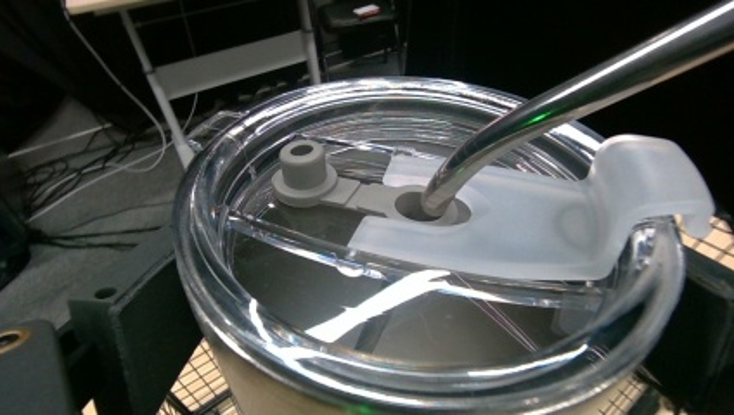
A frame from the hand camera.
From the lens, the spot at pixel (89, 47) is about 1.51 m away.
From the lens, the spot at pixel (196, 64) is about 1.69 m away.
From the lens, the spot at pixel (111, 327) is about 0.06 m away.
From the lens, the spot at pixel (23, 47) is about 1.47 m away.
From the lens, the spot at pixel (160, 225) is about 1.45 m away.
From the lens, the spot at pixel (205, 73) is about 1.73 m away.
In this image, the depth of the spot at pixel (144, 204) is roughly 1.55 m.
